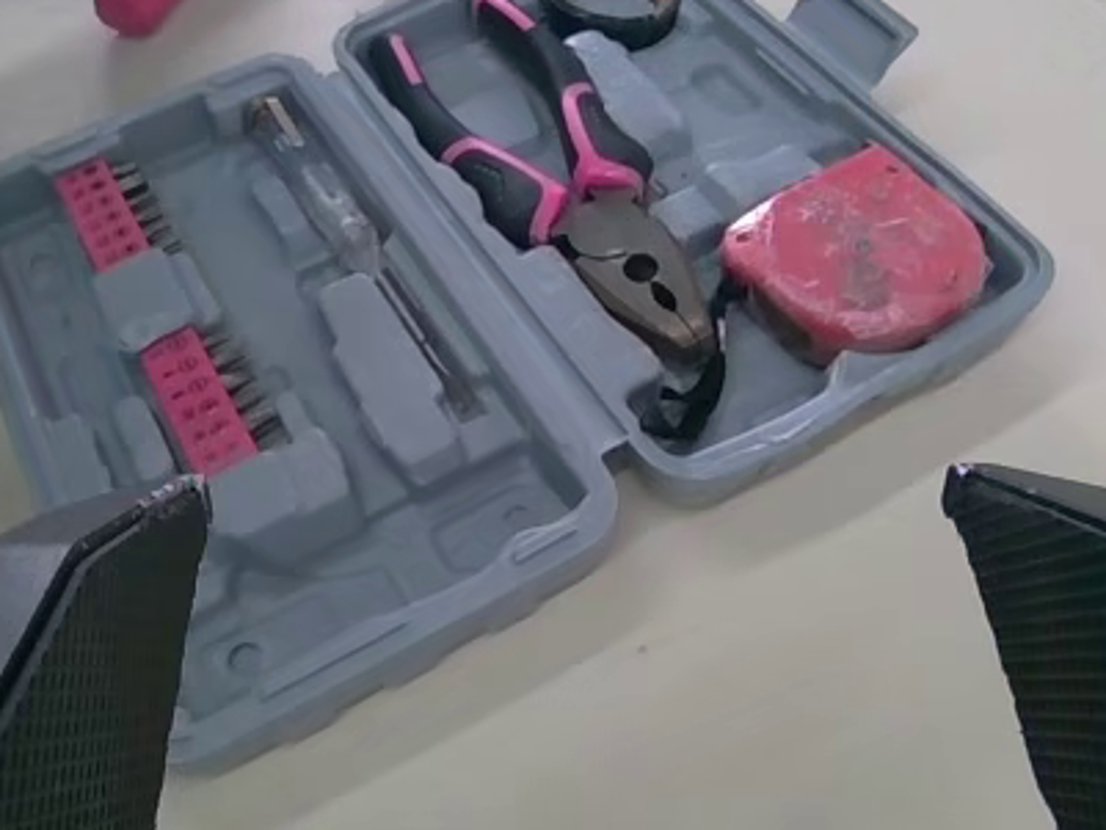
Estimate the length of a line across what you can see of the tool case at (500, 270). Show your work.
Physical span ≈ 25.3 cm
Edges: (44, 503), (882, 76)
Span in pixels = √((882 − 44)² + (503 − 76)²) = 941 px
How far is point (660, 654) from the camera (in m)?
0.242
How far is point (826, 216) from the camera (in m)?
0.284
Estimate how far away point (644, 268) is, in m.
0.289
